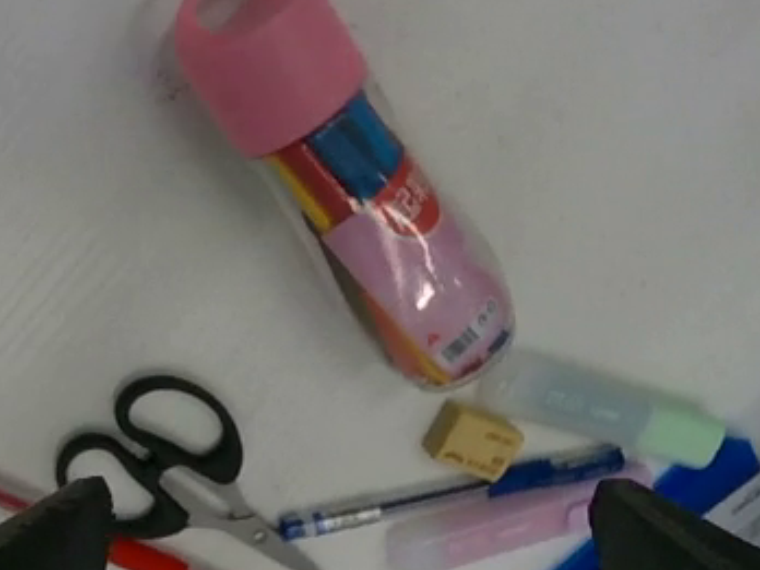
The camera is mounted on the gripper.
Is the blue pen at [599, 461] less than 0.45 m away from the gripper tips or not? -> yep
